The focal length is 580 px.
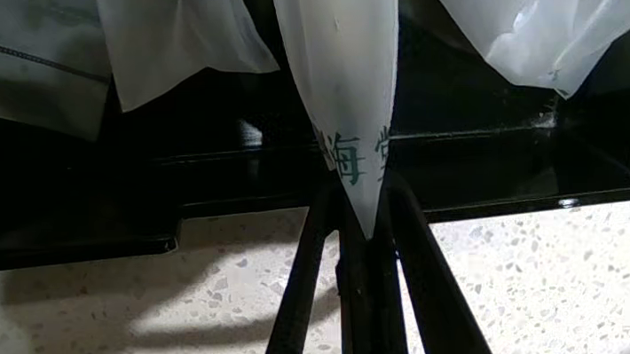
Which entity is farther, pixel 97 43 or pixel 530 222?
pixel 530 222

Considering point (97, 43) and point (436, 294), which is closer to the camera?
point (436, 294)

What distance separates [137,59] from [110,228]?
39 mm

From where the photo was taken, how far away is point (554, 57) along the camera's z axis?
0.13 m

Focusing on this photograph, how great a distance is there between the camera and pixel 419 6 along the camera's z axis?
0.527ft

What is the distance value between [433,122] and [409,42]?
0.03m

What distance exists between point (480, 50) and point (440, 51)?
1.19 inches

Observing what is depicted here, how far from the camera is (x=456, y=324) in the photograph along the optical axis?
9.3cm

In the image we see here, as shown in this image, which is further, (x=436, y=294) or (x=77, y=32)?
(x=77, y=32)

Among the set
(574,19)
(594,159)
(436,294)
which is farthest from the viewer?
(594,159)

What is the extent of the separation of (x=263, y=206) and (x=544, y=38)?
0.251 ft

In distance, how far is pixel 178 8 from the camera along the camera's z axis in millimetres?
131

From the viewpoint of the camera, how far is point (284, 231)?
19.1 cm

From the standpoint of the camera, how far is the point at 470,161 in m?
0.17

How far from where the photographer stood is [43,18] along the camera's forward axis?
5.55 inches

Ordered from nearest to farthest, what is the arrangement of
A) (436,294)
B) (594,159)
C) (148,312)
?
(436,294), (594,159), (148,312)

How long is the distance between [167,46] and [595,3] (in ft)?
0.32

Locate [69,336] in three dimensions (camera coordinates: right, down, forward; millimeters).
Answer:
(-82, 54, 190)

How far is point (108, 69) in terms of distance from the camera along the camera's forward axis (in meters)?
0.15

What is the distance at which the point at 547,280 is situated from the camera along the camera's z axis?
22.0cm

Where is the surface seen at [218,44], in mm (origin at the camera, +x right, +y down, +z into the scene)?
(-22, -30, 133)

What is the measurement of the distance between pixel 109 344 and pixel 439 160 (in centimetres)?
12.6

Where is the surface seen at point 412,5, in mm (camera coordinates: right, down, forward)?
(26, -46, 161)
